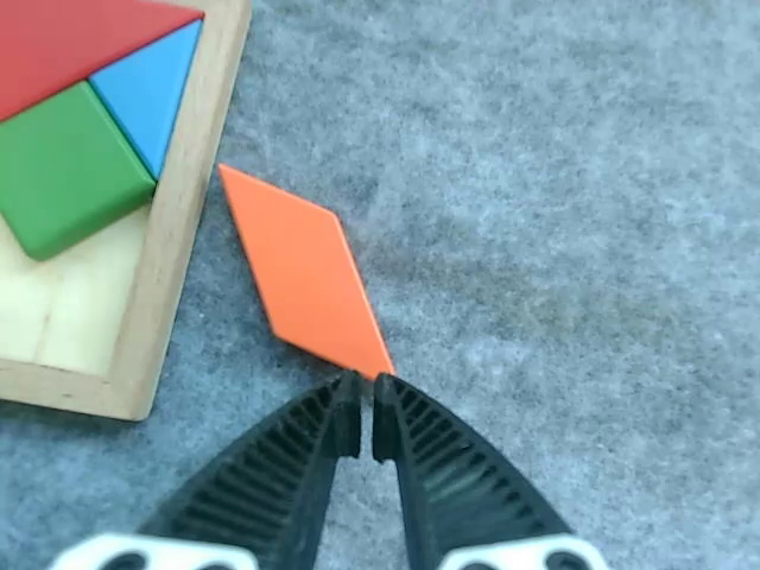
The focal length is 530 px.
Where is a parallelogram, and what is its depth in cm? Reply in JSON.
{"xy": [306, 271], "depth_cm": 13.5}
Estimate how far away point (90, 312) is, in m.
0.138
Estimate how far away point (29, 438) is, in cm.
13.1
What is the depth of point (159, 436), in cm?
13.4
